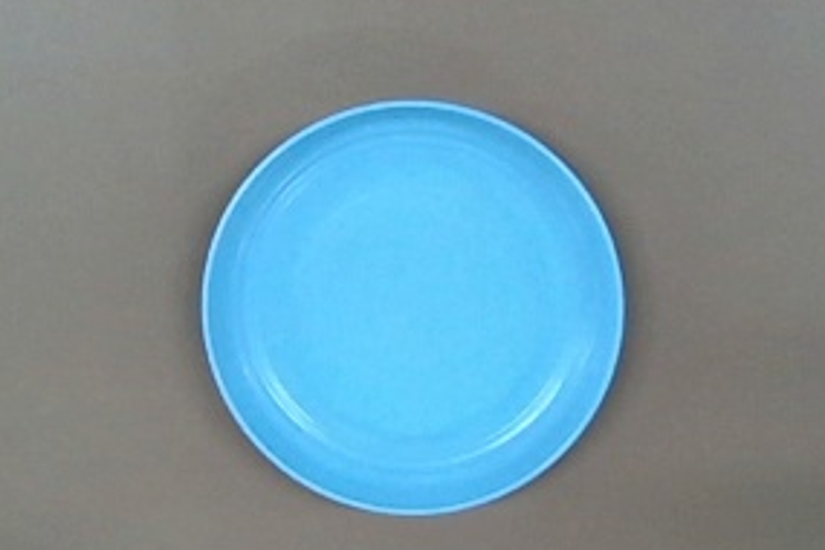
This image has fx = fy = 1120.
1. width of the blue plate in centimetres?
19.9 centimetres.
